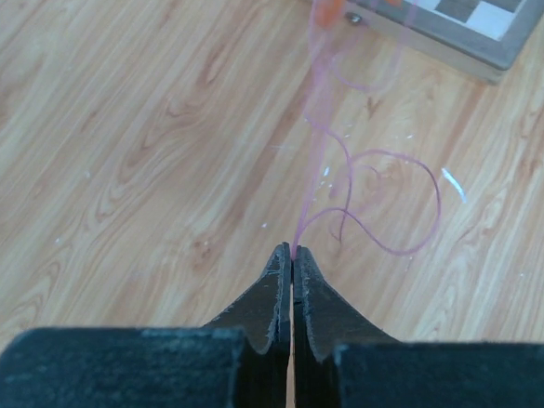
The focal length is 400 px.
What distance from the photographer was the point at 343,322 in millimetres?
80

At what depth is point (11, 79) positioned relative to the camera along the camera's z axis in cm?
43.0

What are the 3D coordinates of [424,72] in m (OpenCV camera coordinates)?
(0.141, -0.122, 0.362)

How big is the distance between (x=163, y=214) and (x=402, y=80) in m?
0.247

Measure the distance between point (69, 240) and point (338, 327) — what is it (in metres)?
0.343

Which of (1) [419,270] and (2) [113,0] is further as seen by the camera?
(2) [113,0]

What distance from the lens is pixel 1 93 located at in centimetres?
42.6

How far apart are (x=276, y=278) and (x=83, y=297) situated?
0.289 meters

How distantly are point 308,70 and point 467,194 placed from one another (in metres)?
0.184

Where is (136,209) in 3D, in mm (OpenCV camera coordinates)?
(-119, 5, 361)

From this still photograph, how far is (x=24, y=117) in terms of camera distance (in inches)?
16.22

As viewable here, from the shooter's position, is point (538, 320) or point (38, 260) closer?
point (538, 320)

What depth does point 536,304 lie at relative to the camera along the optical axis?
0.940 feet

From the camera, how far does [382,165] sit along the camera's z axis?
0.339 metres

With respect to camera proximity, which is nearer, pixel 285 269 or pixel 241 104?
pixel 285 269

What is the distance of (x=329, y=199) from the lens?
0.337 m

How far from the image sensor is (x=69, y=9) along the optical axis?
17.72 inches

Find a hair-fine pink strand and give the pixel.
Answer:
(298,234)
